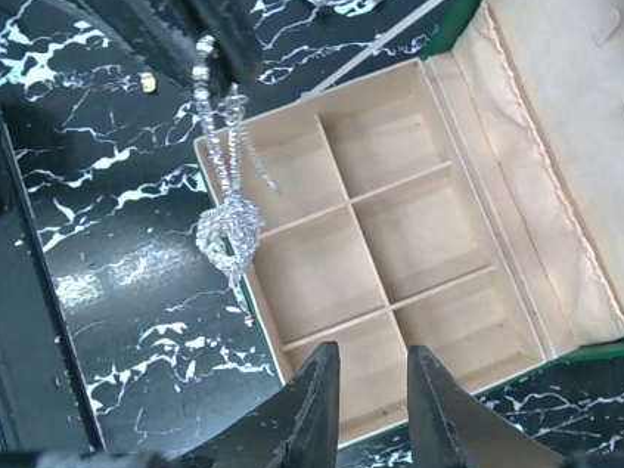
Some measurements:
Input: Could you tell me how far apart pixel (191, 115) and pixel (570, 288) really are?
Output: approximately 12.3 inches
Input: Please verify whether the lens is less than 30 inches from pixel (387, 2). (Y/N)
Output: Y
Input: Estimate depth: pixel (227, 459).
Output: approximately 3.0 inches
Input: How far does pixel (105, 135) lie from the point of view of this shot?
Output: approximately 18.8 inches
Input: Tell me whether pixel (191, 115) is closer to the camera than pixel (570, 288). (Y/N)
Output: N
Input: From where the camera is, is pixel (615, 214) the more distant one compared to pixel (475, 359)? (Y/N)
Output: N
